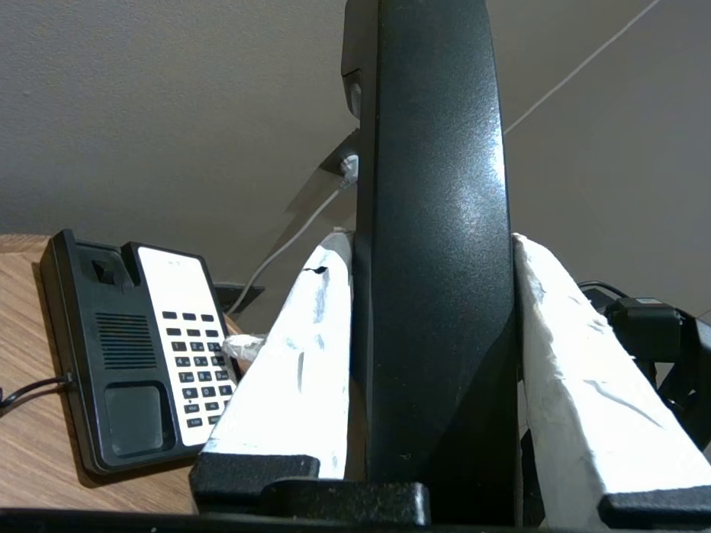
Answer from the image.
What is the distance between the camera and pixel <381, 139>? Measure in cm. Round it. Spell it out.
Eleven centimetres
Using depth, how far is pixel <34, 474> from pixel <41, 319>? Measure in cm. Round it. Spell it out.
Thirteen centimetres
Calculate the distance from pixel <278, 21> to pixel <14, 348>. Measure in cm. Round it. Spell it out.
Thirty-nine centimetres
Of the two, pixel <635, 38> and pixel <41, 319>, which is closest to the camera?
Pixel <41, 319>
